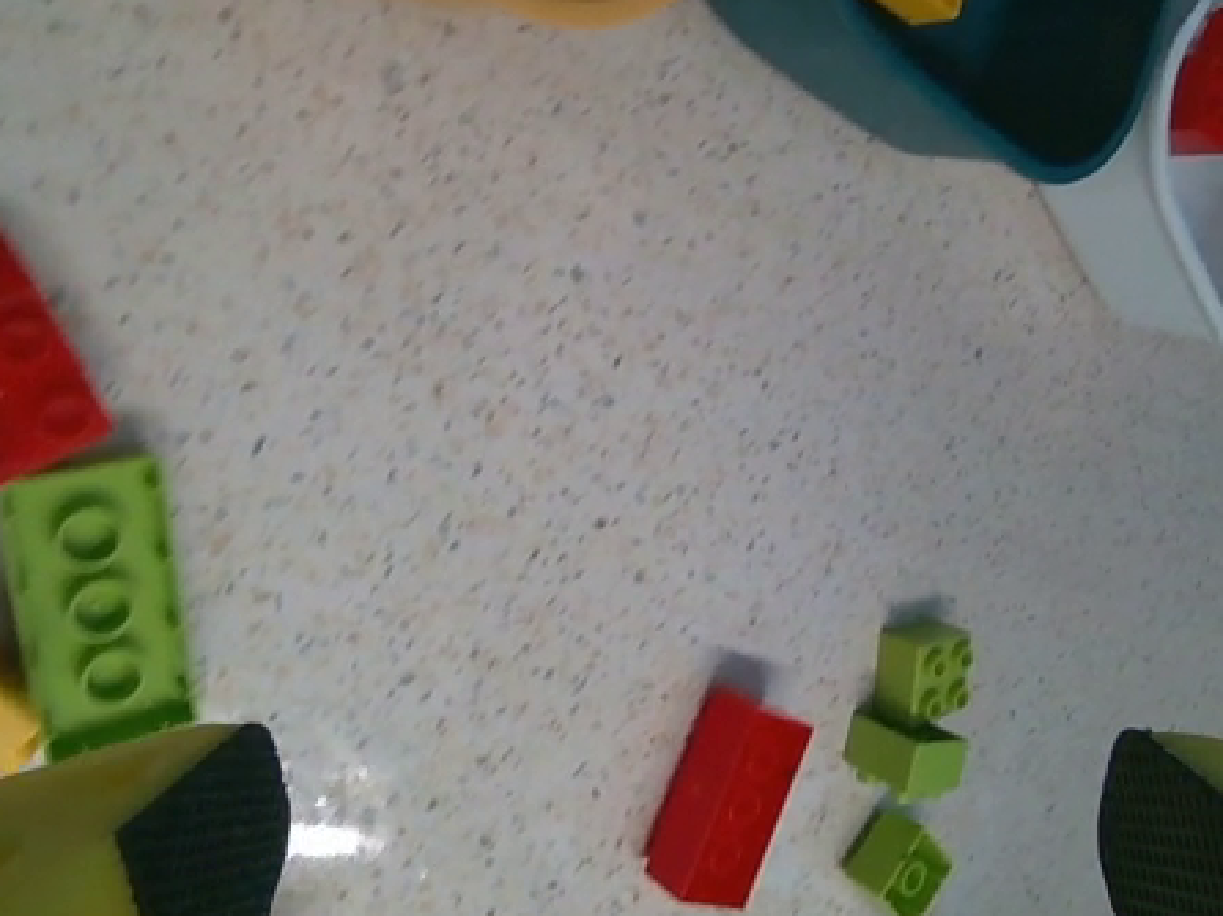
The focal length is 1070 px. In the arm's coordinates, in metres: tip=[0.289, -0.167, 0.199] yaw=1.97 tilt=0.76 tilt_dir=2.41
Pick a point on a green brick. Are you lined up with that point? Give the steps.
Green brick: at (83, 530)
Going straight down, the gripper lands at: (145, 434)
Offset right in the picture: about -0.016 m
Offset up in the picture: about -0.017 m
Picture right, in the arm's axes = (cos(yaw), sin(yaw)) = (cos(1.97), sin(1.97)) = (-0.389, 0.921)
Picture up, in the arm's axes = (-sin(yaw), cos(yaw)) = (-0.921, -0.389)
Move = offset right * picture right + offset up * picture up = -0.016 * (-0.389, 0.921) + (-0.017) * (-0.921, -0.389) = (0.022, -0.008) m
Target = tip + move = (0.289, -0.167) + (0.022, -0.008) = (0.311, -0.175) m
Distance to move = sqrt(0.022^2 + (-0.008)^2) = 0.023 m
Lined up (within 0.02 m)? 0.023 >= 0.02, so no
